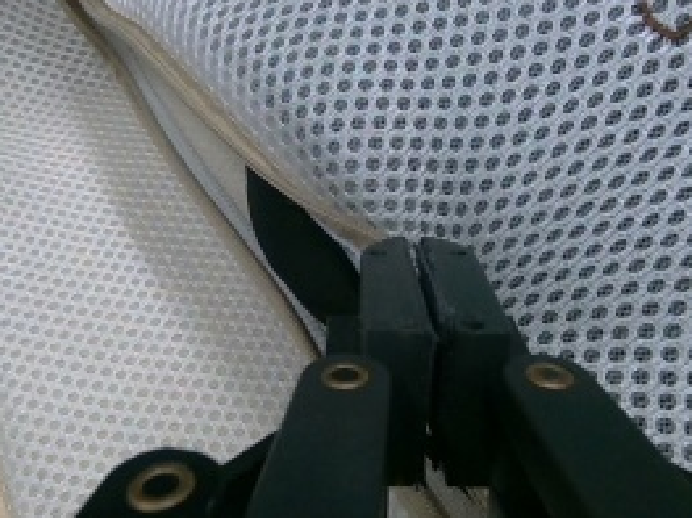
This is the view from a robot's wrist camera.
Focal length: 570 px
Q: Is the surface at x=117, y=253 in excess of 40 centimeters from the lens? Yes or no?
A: no
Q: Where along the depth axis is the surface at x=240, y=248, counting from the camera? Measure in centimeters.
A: approx. 17.0 centimeters
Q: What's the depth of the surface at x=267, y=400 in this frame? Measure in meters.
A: approx. 0.139 meters
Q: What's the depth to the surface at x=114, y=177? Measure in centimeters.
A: approx. 18.5 centimeters
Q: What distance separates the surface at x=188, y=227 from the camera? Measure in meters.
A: approx. 0.176 meters
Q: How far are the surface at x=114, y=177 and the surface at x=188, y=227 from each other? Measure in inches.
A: approx. 1.3 inches
